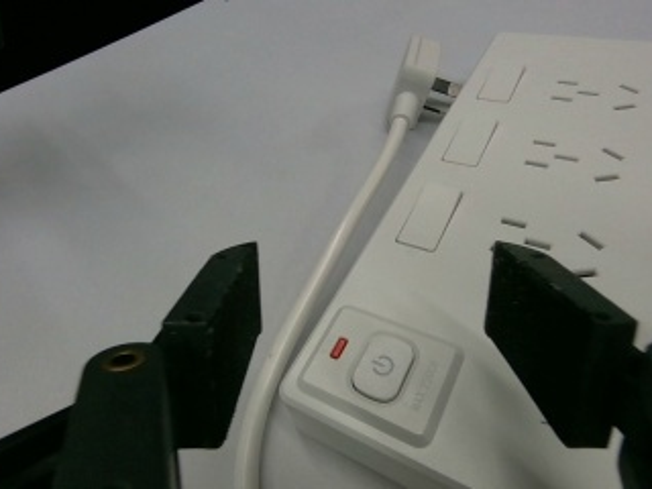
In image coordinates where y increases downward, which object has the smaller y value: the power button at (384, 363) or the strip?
the strip
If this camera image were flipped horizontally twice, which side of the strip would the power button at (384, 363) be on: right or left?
left
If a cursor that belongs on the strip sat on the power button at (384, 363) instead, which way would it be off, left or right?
left
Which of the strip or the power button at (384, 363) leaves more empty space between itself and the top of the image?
the power button
